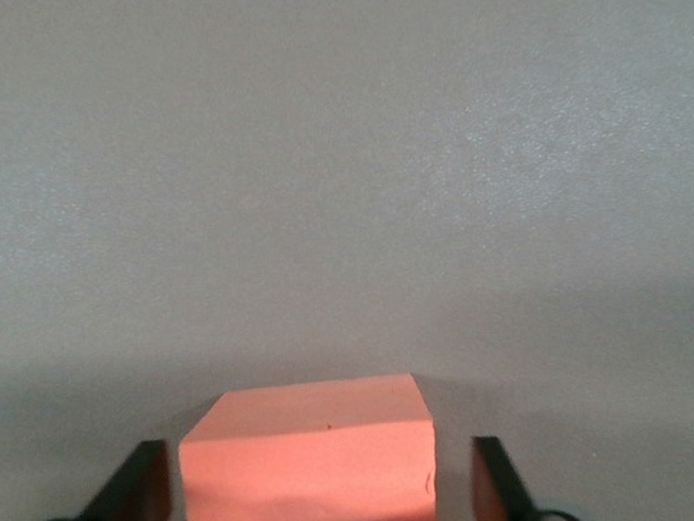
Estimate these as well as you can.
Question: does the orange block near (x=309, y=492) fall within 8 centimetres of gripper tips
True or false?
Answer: true

